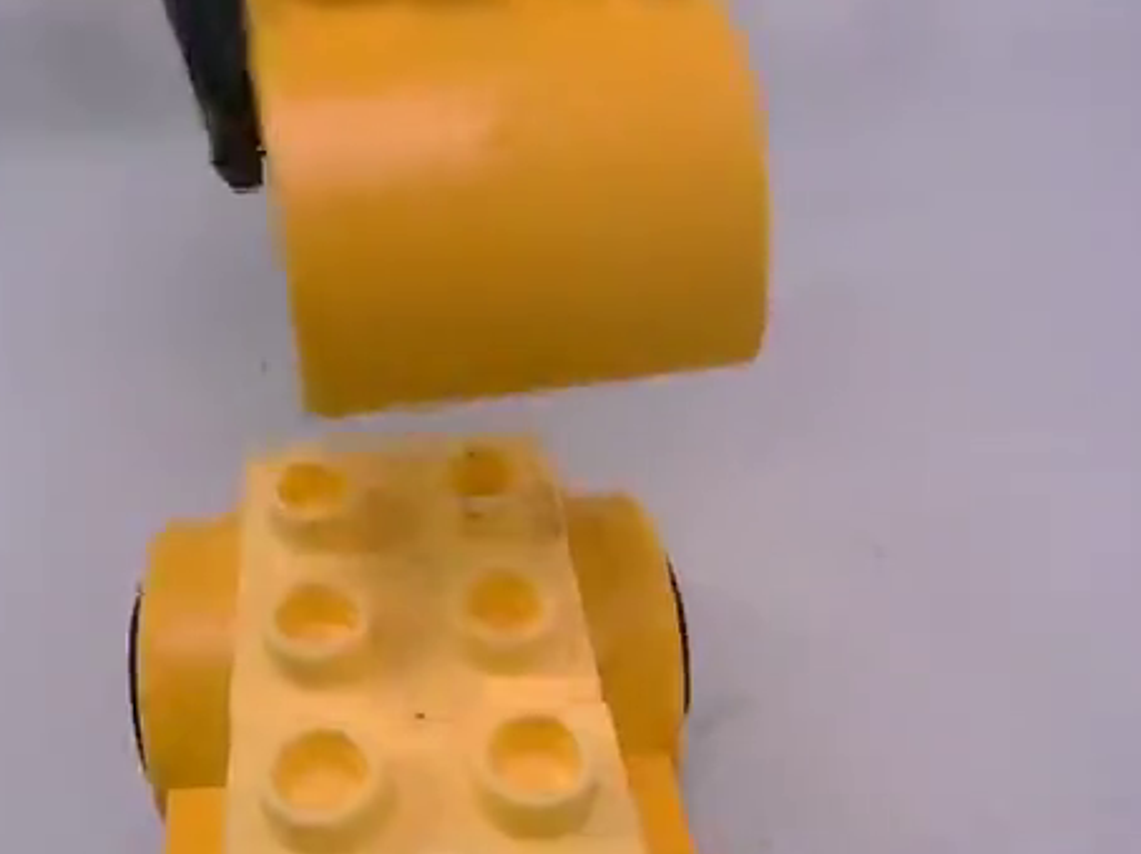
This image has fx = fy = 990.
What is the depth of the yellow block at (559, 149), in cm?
6.3
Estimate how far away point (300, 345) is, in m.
0.064
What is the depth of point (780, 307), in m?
0.195
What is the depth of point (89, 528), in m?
0.155
